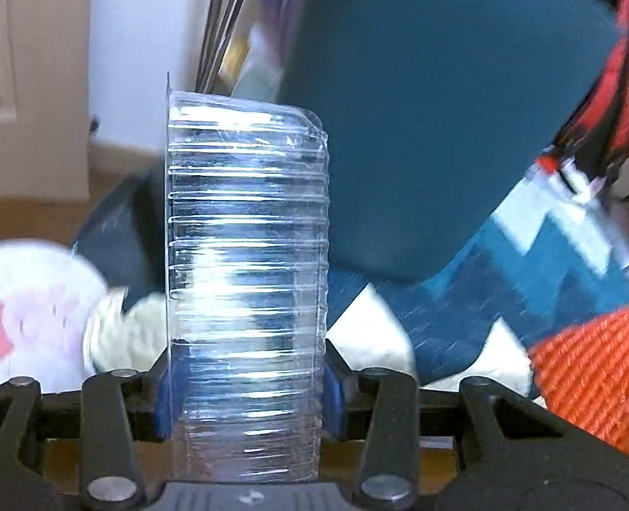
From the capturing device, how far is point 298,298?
12.2cm

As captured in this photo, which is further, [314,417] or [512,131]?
[512,131]

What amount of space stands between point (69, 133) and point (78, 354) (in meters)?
0.415

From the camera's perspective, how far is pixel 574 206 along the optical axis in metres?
0.642

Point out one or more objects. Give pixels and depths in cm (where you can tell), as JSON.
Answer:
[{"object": "clear ribbed plastic container", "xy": [249, 261]}, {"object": "pink cartoon", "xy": [5, 323], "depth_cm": 48.8}, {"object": "bin", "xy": [430, 104], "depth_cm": 28.3}]

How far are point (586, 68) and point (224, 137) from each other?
0.845 ft

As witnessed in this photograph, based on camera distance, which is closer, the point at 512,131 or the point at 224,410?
the point at 224,410

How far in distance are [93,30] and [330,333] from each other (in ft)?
2.110

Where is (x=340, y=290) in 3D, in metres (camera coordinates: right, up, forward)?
(0.023, -0.031, 0.409)

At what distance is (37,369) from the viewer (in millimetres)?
473

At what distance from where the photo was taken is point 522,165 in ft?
1.070

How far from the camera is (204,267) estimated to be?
0.116 metres

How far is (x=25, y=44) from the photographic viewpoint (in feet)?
1.813

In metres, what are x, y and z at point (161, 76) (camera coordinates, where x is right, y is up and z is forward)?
(-0.262, 0.313, 0.744)

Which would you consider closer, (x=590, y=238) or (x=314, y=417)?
(x=314, y=417)

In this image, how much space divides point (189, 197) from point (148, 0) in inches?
26.89

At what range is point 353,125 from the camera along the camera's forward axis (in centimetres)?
30.6

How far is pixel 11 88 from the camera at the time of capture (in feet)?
1.986
